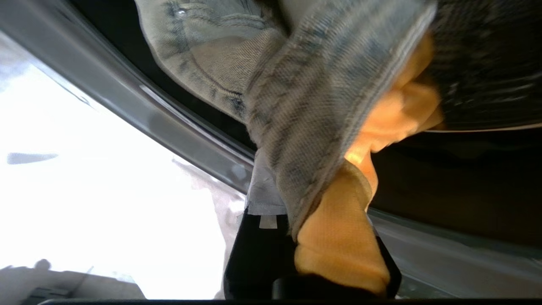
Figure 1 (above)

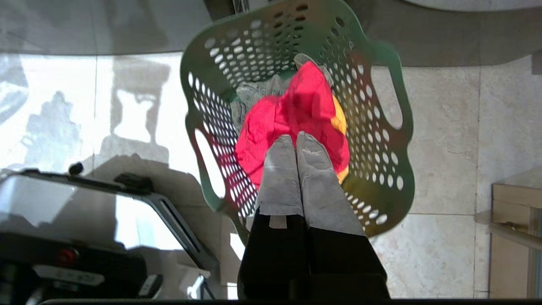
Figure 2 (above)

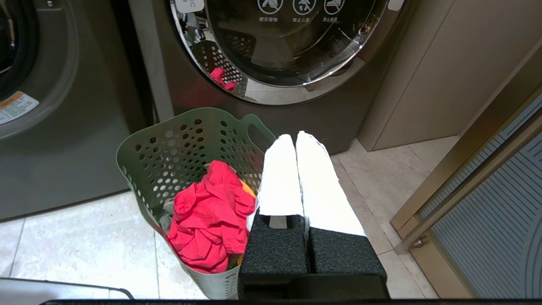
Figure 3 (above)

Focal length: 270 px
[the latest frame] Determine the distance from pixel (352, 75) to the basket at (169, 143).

About 529 millimetres apart.

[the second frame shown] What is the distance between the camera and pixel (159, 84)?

I'd say 710 millimetres.

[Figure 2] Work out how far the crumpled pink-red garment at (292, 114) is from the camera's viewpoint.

It's roughly 503 millimetres from the lens.

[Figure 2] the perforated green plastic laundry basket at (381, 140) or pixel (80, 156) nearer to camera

Looks like the perforated green plastic laundry basket at (381, 140).

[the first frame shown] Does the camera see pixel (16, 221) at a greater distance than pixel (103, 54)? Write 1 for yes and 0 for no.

1

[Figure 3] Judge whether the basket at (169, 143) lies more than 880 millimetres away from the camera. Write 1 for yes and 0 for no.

0

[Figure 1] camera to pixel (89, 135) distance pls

Estimated at 535 millimetres.

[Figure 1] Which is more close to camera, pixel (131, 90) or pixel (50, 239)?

I'd say pixel (131, 90).

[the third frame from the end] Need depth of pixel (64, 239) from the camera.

I'd estimate 515 millimetres.

